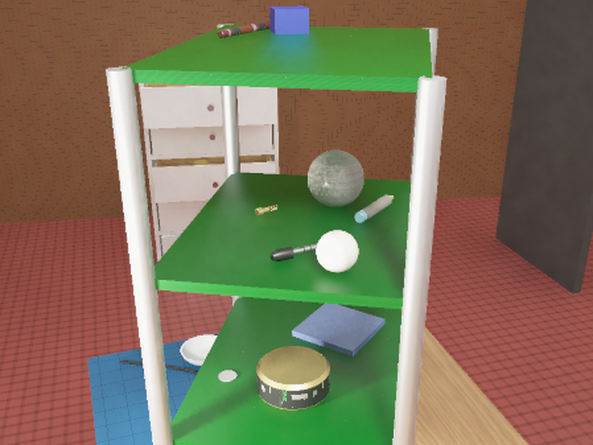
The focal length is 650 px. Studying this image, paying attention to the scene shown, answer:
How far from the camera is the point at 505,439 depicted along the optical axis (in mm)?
974

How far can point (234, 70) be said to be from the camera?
53.1 centimetres

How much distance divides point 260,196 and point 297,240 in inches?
5.62

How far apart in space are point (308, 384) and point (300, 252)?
16.4 cm

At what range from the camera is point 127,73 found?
20.98 inches

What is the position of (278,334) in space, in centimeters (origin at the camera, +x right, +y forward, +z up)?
(-2.5, 87.3, -15.1)

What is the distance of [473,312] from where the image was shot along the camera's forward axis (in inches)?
99.33

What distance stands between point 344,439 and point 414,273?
0.234 meters

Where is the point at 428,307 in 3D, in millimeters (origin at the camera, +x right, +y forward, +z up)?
(521, 2563, -334)

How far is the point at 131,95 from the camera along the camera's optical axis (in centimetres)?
54.1

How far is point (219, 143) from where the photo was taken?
8.789 ft

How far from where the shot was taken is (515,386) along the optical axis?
6.863 feet

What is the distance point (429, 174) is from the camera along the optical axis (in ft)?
1.694

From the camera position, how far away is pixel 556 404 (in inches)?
78.91

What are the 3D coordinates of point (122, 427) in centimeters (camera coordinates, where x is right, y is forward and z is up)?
(-27.0, 100.6, -31.7)
